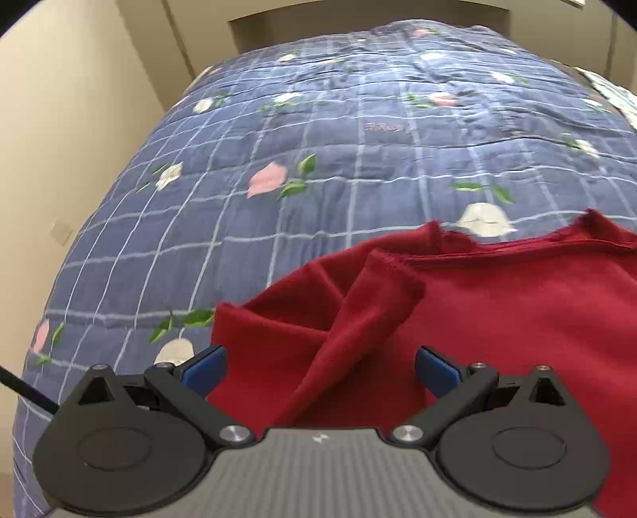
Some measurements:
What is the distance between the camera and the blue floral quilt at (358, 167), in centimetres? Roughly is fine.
29 centimetres
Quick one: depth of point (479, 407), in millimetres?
76 millimetres
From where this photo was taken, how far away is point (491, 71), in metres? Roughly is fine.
0.41 metres
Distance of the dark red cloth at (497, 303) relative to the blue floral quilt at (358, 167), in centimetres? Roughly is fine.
19 centimetres
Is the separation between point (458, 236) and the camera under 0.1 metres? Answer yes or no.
no
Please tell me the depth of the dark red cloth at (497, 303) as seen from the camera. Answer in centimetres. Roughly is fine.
17 centimetres
